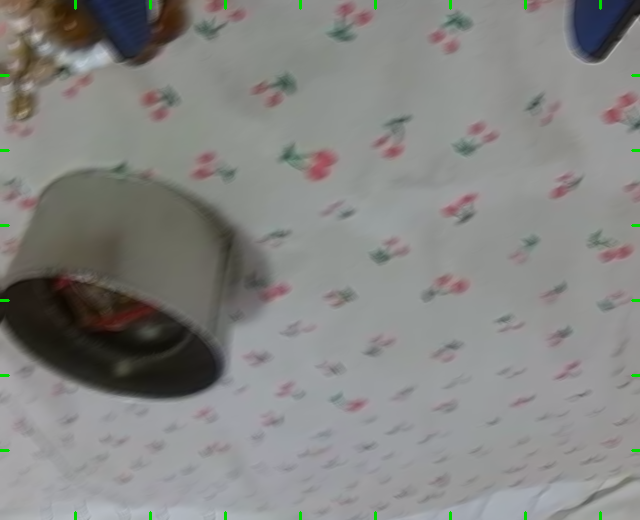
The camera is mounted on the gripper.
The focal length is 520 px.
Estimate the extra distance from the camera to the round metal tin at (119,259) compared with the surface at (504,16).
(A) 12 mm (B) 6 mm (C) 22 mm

C

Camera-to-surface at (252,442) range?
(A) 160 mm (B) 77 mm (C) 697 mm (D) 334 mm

D

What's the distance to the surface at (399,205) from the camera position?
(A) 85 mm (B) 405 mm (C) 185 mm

C

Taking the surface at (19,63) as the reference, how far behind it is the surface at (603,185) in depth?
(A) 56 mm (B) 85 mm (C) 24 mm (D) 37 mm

D

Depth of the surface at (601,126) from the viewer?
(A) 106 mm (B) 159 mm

B

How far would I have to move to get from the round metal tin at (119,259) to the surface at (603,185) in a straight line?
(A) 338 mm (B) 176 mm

B

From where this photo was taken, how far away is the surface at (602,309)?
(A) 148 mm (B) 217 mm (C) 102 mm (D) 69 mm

B

